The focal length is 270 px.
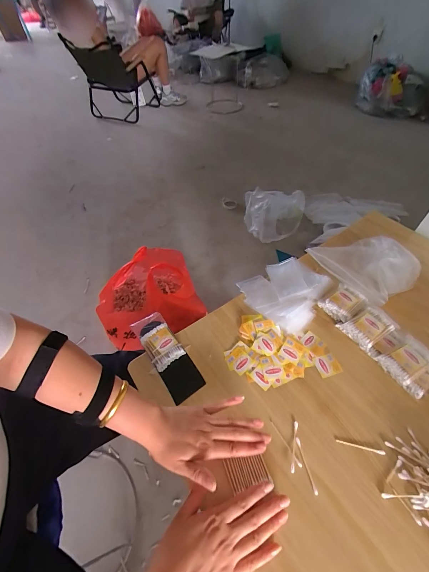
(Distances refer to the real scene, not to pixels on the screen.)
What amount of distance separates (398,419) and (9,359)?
1.845 ft

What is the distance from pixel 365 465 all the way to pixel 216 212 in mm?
1455

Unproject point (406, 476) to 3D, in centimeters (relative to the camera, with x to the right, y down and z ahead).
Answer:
(27.6, 27.3, 38.4)

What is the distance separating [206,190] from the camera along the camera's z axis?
182.9 cm

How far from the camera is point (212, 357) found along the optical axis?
0.51 metres

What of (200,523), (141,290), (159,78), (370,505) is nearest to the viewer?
(200,523)

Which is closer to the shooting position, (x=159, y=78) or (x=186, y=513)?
(x=186, y=513)

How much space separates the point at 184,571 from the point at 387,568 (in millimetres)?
252

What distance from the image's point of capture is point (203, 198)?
5.752 feet

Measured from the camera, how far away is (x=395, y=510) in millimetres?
364

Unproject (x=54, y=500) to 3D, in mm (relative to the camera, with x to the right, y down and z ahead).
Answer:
(-266, 357, 444)

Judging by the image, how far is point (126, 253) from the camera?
5.050 ft

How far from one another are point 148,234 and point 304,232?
2.946 ft

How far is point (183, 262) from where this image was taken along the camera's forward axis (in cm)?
98.2

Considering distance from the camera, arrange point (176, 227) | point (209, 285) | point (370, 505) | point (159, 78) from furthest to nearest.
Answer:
point (159, 78) → point (176, 227) → point (209, 285) → point (370, 505)

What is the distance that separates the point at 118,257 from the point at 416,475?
4.949 feet

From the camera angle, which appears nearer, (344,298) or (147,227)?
(344,298)

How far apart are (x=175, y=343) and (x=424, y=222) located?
0.69 metres

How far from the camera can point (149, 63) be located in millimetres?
2012

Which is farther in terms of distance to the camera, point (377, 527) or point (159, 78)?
point (159, 78)

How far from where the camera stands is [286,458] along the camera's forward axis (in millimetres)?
403

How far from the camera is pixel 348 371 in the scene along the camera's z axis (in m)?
0.49

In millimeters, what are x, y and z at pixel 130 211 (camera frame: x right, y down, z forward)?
(-515, -458, 1636)
